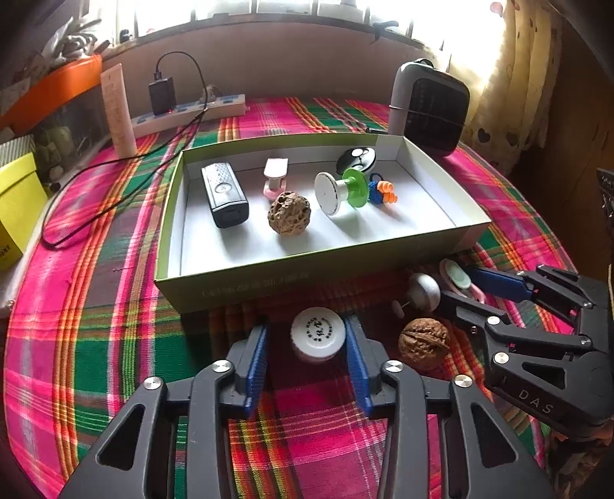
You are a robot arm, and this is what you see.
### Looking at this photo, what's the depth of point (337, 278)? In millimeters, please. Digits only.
141

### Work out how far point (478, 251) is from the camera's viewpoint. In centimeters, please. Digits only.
17.7

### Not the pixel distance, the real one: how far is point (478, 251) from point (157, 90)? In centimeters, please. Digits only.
51.1

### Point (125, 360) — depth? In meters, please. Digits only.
0.102

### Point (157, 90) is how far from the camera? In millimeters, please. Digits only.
265

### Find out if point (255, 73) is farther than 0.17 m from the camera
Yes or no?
yes

